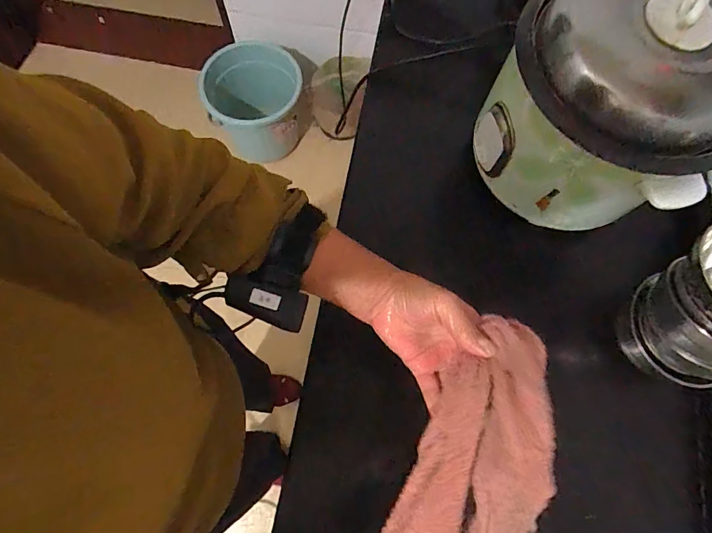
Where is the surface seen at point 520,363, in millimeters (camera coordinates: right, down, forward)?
(127, 75, 322)

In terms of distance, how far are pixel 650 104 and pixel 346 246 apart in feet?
1.215

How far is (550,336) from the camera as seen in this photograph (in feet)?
2.569

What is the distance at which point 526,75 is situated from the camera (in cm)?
49.6

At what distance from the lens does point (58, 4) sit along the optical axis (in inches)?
73.92

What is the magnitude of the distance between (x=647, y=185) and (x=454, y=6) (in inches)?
26.16

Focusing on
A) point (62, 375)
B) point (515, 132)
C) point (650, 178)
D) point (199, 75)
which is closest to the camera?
point (62, 375)

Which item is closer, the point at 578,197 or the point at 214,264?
the point at 214,264

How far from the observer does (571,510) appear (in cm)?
68.3

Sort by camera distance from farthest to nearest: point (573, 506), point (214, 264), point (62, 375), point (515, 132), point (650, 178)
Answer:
point (573, 506), point (515, 132), point (650, 178), point (214, 264), point (62, 375)

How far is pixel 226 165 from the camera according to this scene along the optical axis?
344 mm

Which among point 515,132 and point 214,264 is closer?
point 214,264

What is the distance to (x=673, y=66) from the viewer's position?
0.433 metres

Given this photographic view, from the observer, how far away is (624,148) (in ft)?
1.538

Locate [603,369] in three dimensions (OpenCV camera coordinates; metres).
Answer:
(0.429, 0.178, 0.724)

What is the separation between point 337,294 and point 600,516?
2.000 feet

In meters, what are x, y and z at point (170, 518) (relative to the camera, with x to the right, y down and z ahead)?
(-0.110, 0.150, 0.248)

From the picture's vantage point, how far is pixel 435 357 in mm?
381

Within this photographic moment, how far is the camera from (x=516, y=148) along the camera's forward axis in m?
0.535

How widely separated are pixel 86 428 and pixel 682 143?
0.575 meters

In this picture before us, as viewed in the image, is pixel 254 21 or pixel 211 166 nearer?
pixel 211 166

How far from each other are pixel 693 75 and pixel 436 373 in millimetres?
407

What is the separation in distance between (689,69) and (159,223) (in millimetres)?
531
